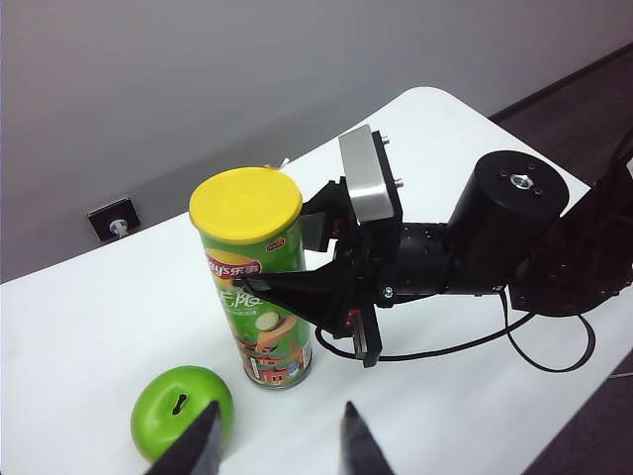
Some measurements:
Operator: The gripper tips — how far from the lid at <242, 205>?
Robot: 0.204 m.
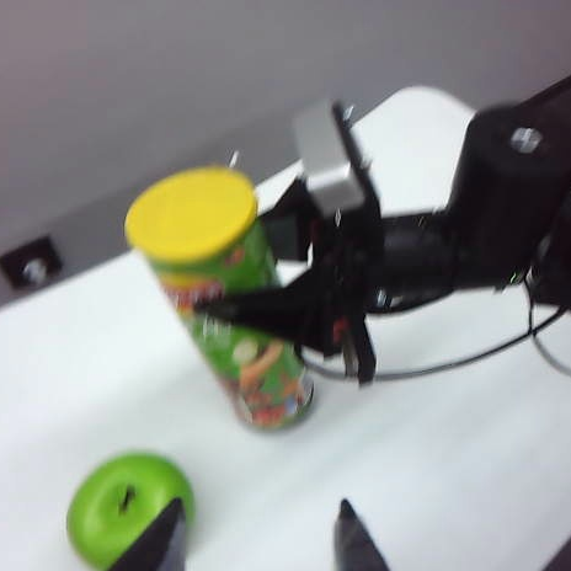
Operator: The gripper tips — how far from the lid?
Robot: 0.219 m.
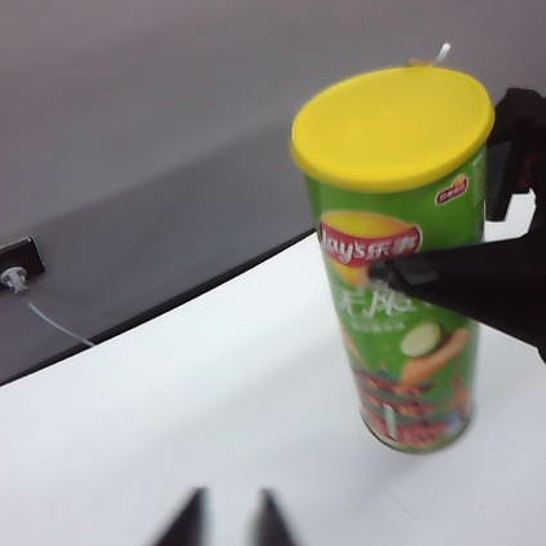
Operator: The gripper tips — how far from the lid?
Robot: 0.173 m.
